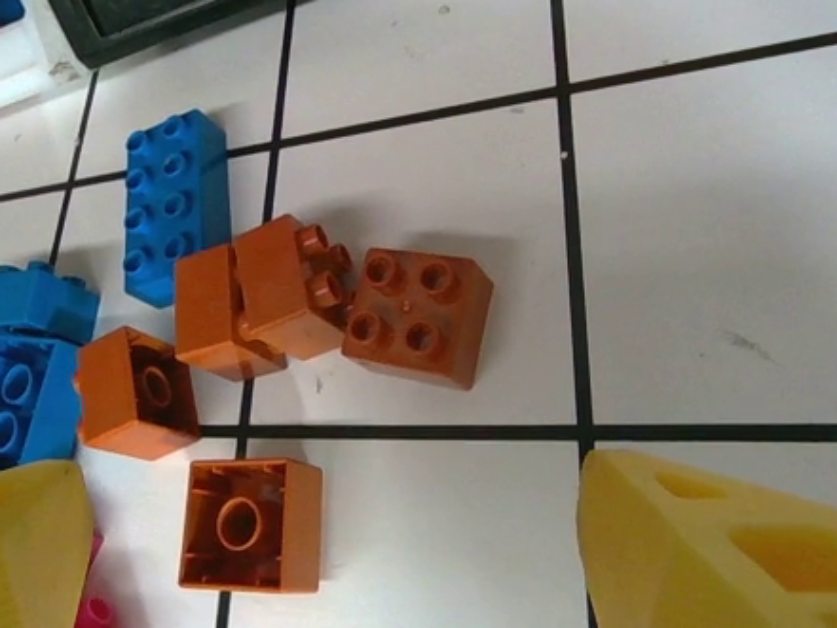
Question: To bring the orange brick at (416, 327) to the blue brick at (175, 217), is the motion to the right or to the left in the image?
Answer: Left

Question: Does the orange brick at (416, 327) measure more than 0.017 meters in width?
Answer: Yes

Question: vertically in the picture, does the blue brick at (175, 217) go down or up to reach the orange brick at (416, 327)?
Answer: Down

